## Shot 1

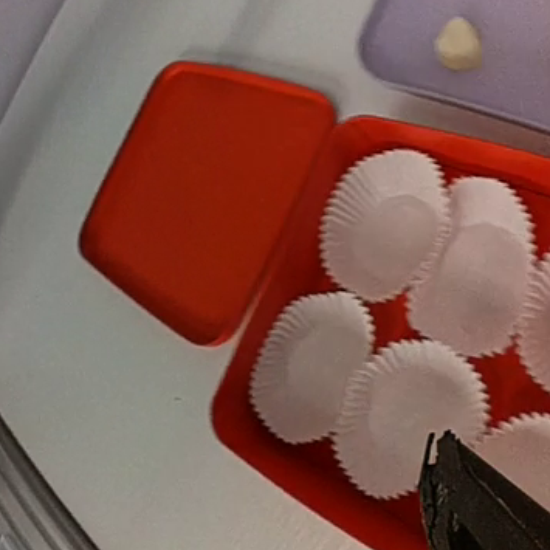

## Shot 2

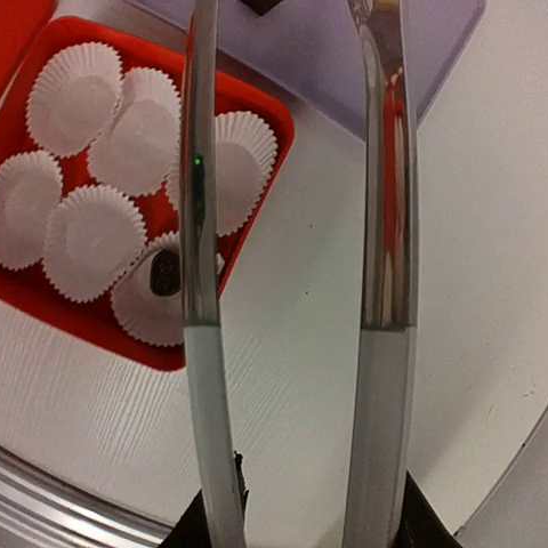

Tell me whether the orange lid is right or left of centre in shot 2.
left
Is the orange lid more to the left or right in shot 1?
left
